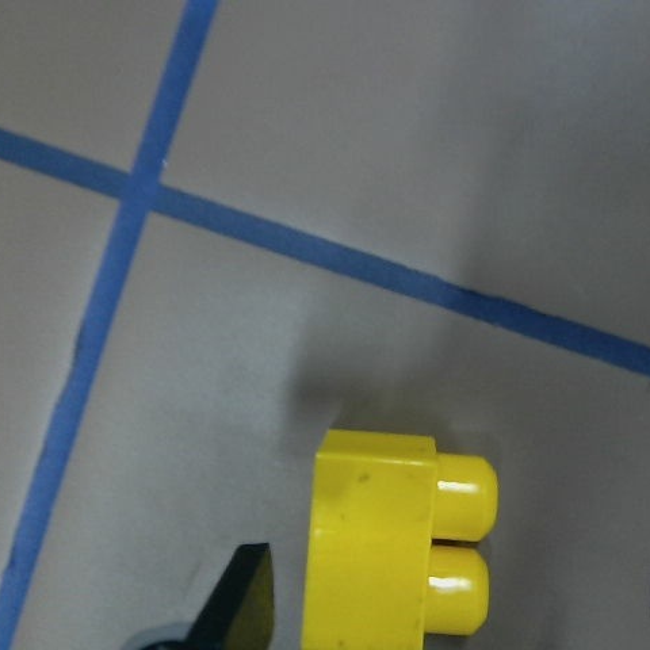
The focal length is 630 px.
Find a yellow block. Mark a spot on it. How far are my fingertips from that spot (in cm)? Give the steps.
Where the fingertips would meet: pixel (468, 552), depth ~ 16.0 cm
Yellow block: pixel (390, 494), depth ~ 19.1 cm
Forward = object depth - fingertip depth = 19.1 - 16.0 = 3.1 cm
Right of the fingertips ~ -2.1 cm
Down from the fingertips ~ -0.7 cm
Total distance = sqrt(forward**2 + right**2 + down**2) = sqrt(3.1**2 + (-2.1)**2 + (-0.7)**2) = 3.8 cm
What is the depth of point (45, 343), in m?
0.216
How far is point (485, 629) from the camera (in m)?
0.226
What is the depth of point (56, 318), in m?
0.216
